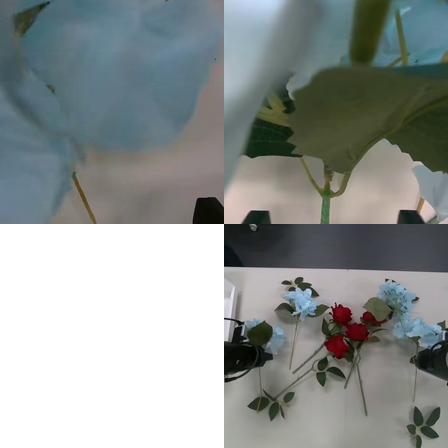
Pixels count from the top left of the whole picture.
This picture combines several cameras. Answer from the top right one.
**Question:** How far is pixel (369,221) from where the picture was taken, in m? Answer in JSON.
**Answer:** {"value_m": 0.147}

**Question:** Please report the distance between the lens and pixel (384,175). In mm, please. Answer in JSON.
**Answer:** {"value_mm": 144}

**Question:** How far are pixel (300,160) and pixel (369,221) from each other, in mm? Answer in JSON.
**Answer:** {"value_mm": 82}

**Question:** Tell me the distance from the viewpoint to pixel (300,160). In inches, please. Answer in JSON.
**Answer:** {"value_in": 4.9}

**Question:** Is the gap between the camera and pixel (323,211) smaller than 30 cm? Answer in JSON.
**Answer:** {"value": true}

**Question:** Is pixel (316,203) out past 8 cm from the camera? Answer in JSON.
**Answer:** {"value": true}

